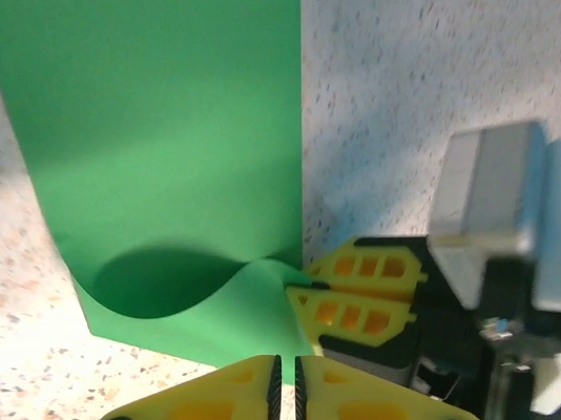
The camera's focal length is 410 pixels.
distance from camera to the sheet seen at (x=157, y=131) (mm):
139
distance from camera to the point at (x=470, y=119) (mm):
267
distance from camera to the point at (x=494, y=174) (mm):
101
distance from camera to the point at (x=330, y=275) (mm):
183
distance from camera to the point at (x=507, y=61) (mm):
280
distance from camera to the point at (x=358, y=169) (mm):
209
